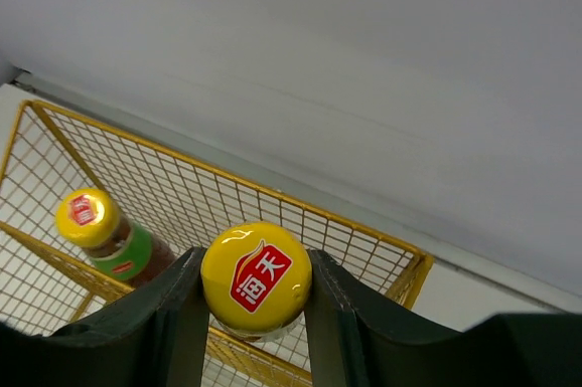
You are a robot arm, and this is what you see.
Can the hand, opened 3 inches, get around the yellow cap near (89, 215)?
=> yes
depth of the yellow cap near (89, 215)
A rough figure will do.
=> Roughly 9 inches from the viewpoint.
